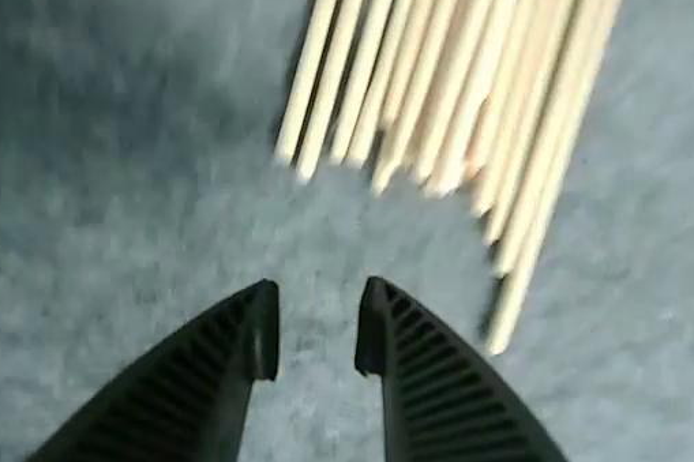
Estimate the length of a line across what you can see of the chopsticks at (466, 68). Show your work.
Actual span ≈ 8.9 cm
Edges: (310, 19), (586, 106)
Span in pixels = √((586 − 310)² + (106 − 19)²) = 289 px
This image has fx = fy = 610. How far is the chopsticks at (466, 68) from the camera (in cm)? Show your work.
Distance = focal length × actual span ÷ span in pixels = 610 × 8.9 ÷ 289 = 18.8 cm
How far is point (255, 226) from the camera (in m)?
0.179
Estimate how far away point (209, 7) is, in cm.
18.1
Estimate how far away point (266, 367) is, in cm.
11.9
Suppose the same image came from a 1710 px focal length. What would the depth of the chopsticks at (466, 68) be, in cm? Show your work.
Distance = focal length × actual span ÷ span in pixels = 1710 × 8.9 ÷ 289 = 52.7 cm
